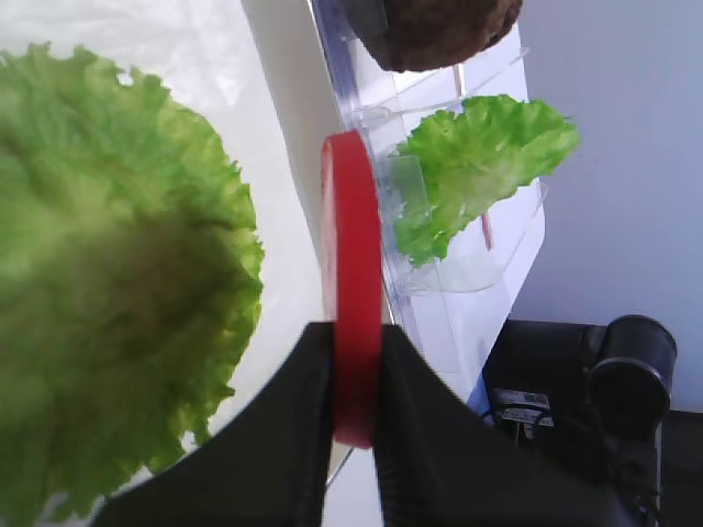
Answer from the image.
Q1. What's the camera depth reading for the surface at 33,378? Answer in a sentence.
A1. That's 4.9 inches.

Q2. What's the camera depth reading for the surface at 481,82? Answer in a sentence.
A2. That's 19.6 inches.

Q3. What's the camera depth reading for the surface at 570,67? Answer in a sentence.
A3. That's 34.1 inches.

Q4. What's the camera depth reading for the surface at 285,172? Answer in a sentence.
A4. That's 9.2 inches.

